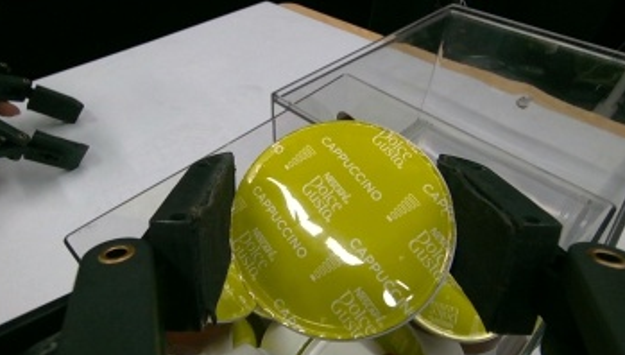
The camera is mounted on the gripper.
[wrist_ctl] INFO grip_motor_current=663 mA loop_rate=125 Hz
[request] closest to cam between pixel (x=509, y=314) and pixel (x=480, y=25)?
[reply] pixel (x=509, y=314)
[request] distance camera pixel (x=169, y=268)
(Unit: m)
[reply] 0.069 metres
[request] Compare the depth of pixel (x=333, y=262) and pixel (x=162, y=95); which is closer to the camera?
[reply] pixel (x=333, y=262)
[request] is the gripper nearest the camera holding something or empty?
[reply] holding something
[request] If I'm looking through this camera, how far away is the yellow capsule seen at (x=342, y=225) (m)?
[reply] 0.085 metres
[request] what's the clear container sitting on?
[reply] a white tabletop
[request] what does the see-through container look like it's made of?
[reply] It looks like clear plastic.
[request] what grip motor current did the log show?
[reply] 663 mA
